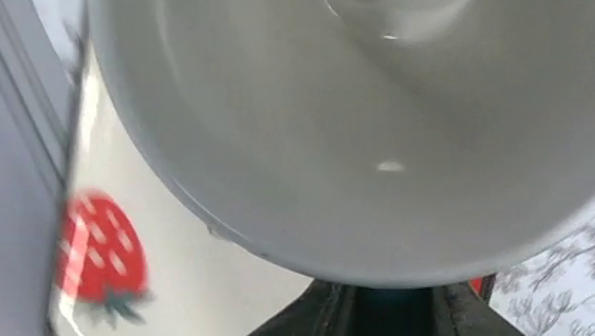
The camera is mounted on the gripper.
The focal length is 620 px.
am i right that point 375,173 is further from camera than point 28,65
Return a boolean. false
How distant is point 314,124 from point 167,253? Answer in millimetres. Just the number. 303
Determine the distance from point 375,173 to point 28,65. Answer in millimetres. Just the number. 393
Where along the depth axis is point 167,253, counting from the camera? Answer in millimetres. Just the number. 399
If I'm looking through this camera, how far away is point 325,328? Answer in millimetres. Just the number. 92
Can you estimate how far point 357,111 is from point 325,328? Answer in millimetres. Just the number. 44
